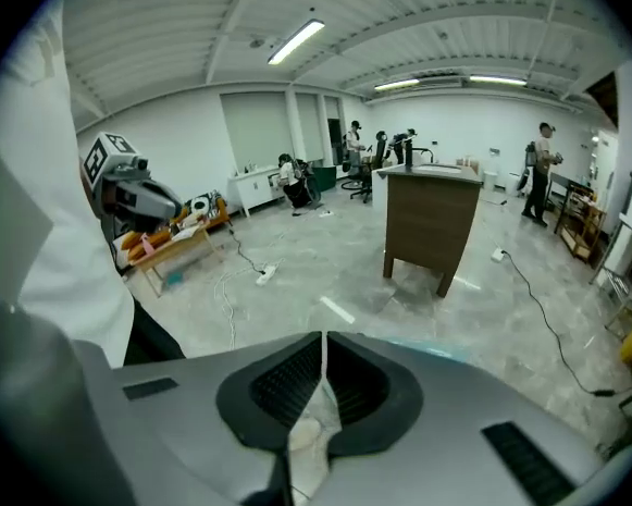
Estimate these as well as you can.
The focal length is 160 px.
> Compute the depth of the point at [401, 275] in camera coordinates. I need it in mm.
The point at [401, 275] sits about 1124 millimeters away.
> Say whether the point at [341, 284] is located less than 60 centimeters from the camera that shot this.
No
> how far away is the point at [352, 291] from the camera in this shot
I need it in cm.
Somewhere near 110.5 centimeters.
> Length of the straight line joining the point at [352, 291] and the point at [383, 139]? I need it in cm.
Just about 231.8 centimeters.
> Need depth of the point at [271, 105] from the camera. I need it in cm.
Depth: 275.4 centimeters.
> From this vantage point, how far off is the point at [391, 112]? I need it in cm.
Looks like 364.8 centimeters.
